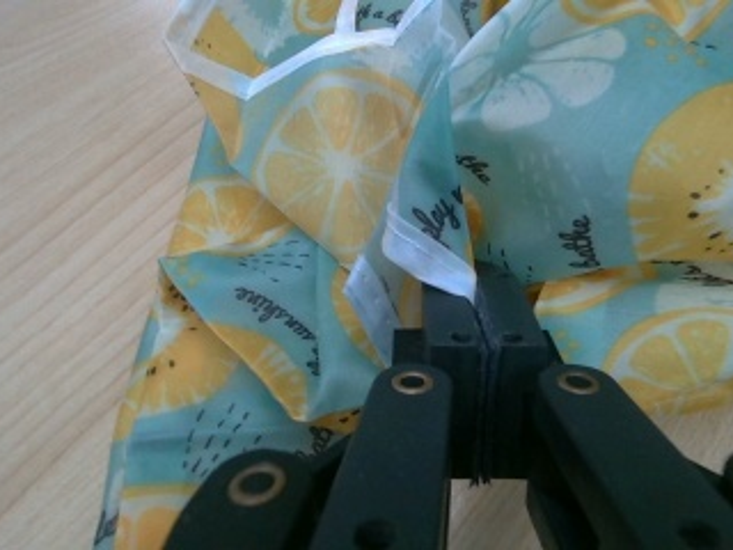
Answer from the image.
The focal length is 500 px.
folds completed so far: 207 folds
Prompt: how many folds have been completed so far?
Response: 207 folds have been completed so far.

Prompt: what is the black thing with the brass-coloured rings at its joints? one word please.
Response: gripper

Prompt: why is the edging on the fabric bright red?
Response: the edging isn't red, it's white.

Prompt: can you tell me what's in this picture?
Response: a black robot gripper is pinching a light blue fabric item with yellow citrus slices, white flowers and black writing on it, lying on a light wood surface.

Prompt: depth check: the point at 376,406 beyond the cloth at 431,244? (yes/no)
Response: no

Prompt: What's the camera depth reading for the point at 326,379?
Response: 0.102 m

